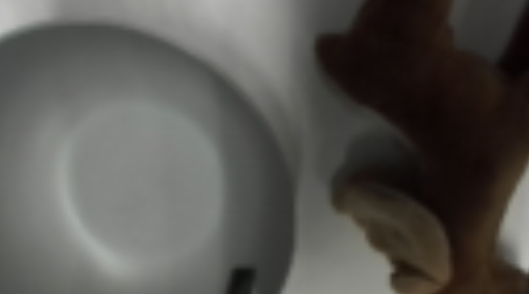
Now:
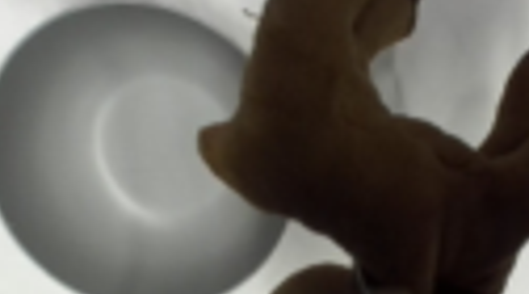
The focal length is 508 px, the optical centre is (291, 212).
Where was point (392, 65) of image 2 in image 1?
hidden
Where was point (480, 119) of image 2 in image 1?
hidden
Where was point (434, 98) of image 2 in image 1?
hidden
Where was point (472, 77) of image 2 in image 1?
hidden
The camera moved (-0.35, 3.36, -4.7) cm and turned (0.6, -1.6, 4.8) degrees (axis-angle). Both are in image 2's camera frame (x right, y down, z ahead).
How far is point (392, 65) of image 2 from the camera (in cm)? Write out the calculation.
Same point in image 1: hidden, so can't triangulate
Depth by eye ~ 30.9 cm
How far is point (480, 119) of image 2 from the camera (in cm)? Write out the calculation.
Same point in image 1: hidden, so can't triangulate
Depth by eye ~ 31.7 cm
